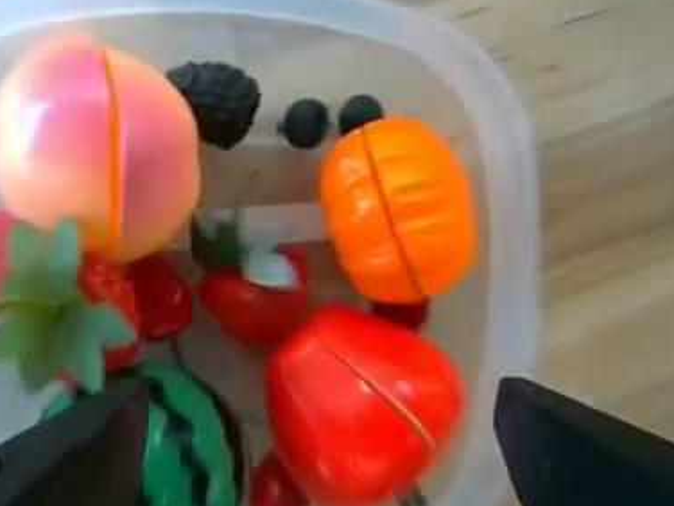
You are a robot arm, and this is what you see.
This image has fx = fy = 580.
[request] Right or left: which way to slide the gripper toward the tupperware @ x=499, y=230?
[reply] Right.
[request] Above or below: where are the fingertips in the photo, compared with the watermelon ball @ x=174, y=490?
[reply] Above.
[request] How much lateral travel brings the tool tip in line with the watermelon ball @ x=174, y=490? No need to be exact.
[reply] Left 3 centimeters.
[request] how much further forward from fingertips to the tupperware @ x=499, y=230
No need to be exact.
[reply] Approximately 11 centimeters.
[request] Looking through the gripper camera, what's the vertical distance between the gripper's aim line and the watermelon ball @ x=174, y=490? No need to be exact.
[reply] Down 3 centimeters.
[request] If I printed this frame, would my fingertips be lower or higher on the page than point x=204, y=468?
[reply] Higher.
